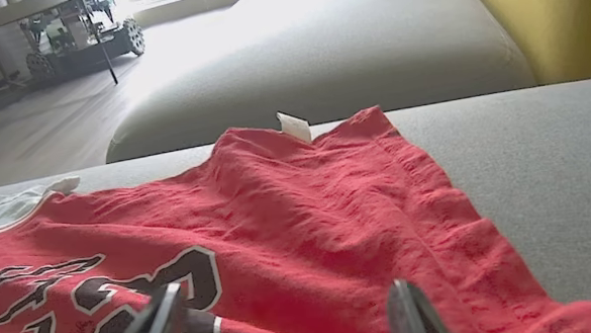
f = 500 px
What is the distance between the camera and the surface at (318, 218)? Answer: 26.5 centimeters or so.
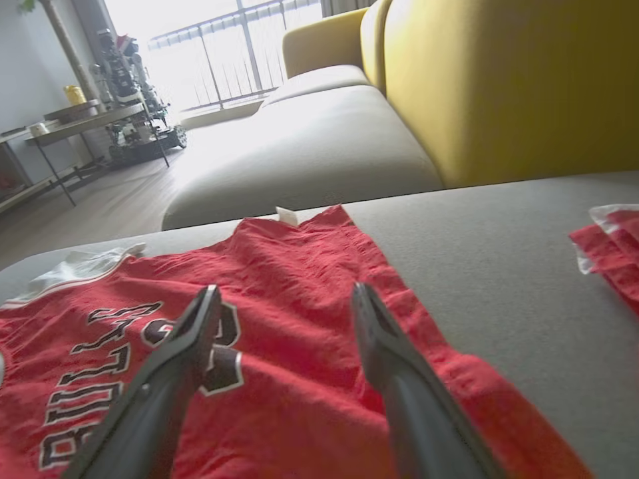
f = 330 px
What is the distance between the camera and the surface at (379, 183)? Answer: 61.7 centimeters or so.
